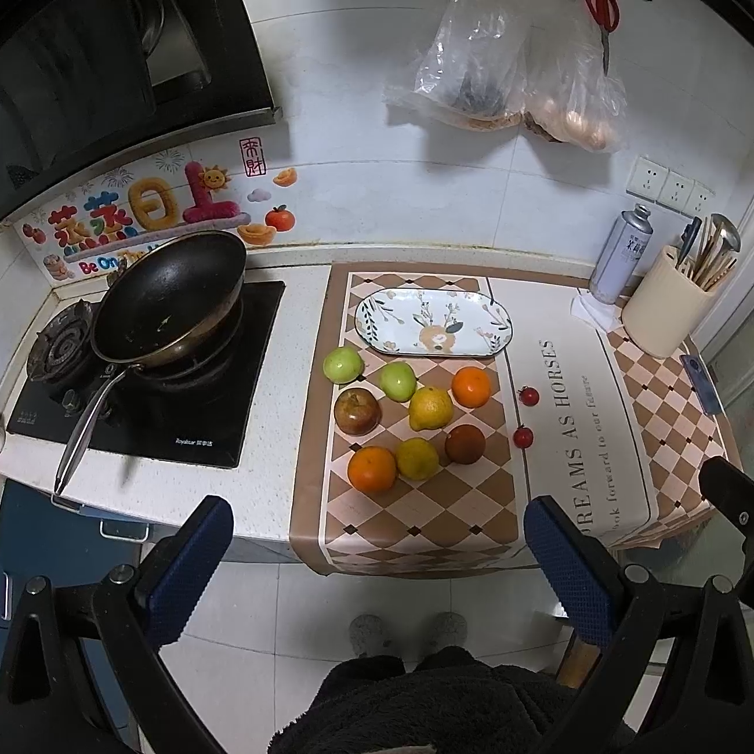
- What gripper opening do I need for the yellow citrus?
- About 5.4cm.
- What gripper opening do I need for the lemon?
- About 6.3cm.
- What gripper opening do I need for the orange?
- About 6.3cm.
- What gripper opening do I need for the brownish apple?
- About 6.5cm.
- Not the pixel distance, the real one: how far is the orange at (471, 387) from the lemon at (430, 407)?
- Roughly 7.6cm in a straight line.
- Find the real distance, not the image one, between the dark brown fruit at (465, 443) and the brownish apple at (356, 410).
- Just about 15.3cm.
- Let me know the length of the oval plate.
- Probably 28.3cm.
